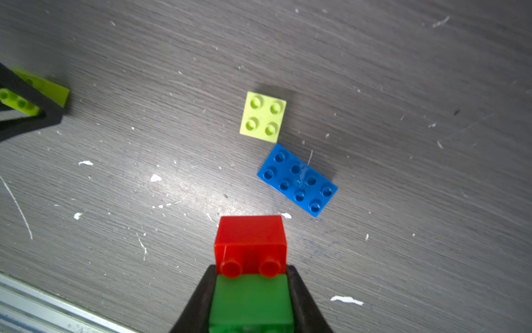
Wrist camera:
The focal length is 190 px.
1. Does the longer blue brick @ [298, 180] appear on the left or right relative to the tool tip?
right
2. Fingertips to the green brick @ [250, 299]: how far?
0.024 meters
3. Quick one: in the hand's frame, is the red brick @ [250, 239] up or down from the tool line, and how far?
0.028 meters up
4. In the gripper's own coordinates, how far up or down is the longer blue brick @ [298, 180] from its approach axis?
0.009 meters up
